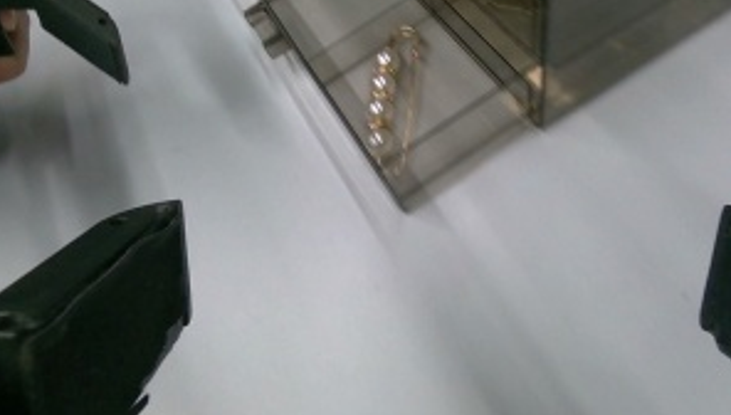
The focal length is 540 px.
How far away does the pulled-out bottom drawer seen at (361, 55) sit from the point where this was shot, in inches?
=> roughly 10.0 inches
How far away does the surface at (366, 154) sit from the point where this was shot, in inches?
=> roughly 8.8 inches
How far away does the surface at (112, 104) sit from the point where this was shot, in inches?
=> roughly 11.2 inches
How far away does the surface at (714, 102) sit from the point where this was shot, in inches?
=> roughly 7.7 inches
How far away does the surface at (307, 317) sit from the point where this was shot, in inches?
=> roughly 8.0 inches
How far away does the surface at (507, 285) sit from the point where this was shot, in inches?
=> roughly 7.4 inches
